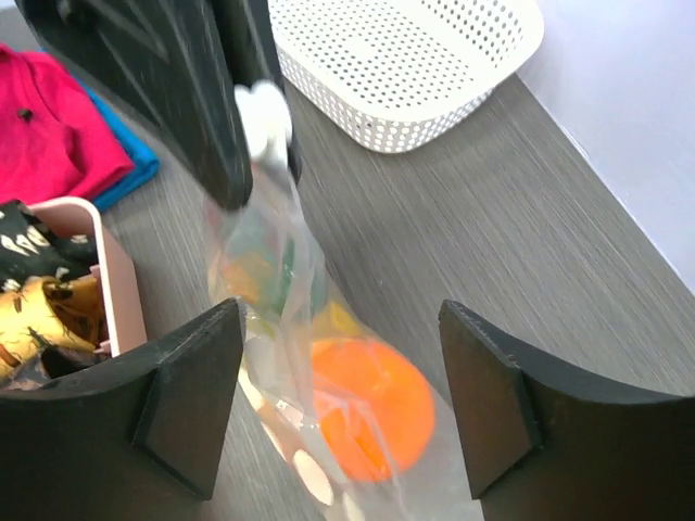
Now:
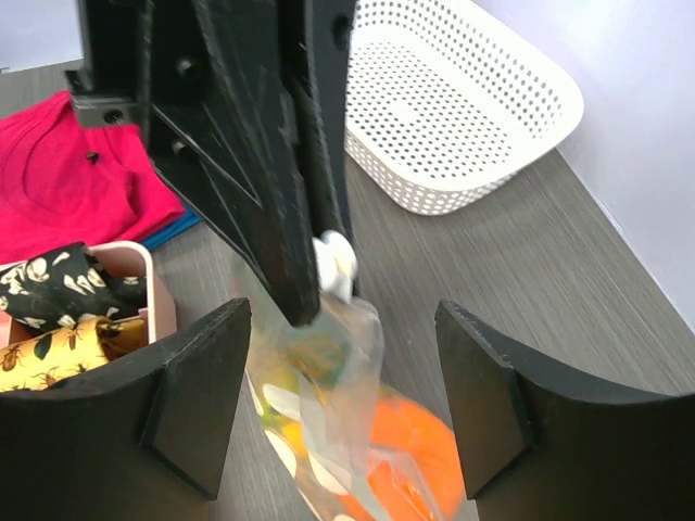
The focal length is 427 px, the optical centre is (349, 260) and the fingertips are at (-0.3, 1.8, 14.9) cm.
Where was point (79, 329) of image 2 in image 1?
[24, 291]
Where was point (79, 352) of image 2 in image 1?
[27, 314]
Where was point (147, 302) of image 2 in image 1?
[98, 260]
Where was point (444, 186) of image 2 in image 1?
[406, 117]
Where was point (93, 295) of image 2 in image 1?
[38, 256]
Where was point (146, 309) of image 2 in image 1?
[97, 267]
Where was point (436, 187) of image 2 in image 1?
[397, 119]
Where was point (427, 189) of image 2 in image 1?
[388, 122]
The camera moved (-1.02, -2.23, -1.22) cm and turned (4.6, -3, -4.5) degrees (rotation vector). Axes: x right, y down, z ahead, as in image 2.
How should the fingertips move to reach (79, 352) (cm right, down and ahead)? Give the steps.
In image 1: (27, 314)
Lens distortion: small
Without the rotation = (27, 314) rotated by (-4.6, 3, 4.5) degrees = (53, 322)
Shift in y = 322 - 352 = -30 px
Pixels from centre = 322 - 260 = 62 px
Depth = (focal length · move down - pixels from centre · move ahead) / shift = (427 · (-2.23) - 62 · (-1.22)) / (-30) = (-952.21 - (-75.64)) / (-30) = -876.57 / (-30) = 29.2 cm
Right of the camera ≈ -18.7 cm
Down from the camera ≈ 6.4 cm
From the fingertips = (right, down, depth) - fingertips = (-18.7, 6.4, 29.2) - (-0.3, 1.8, 14.9) = (-18.4, 4.6, 14.3) cm
Between the fingers? no
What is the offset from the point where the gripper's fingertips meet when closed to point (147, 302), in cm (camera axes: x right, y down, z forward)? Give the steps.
In image 1: (98, 260)
Lens distortion: small
Without the rotation = (98, 260) rotated by (-4.6, 3, 4.5) degrees = (126, 276)
Shift in y = 276 - 302 = -26 px
Pixels from centre = 276 - 260 = 16 px
Depth = (focal length · move down - pixels from centre · move ahead) / shift = (427 · (-2.23) - 16 · (-1.22)) / (-26) = (-952.21 - (-19.52)) / (-26) = -932.69 / (-26) = 35.9 cm
Right of the camera ≈ -17.1 cm
Down from the camera ≈ 3.6 cm
From the fingertips = (right, down, depth) - fingertips = (-17.1, 3.6, 35.9) - (-0.3, 1.8, 14.9) = (-16.8, 1.8, 21.0) cm
Between the fingers? no
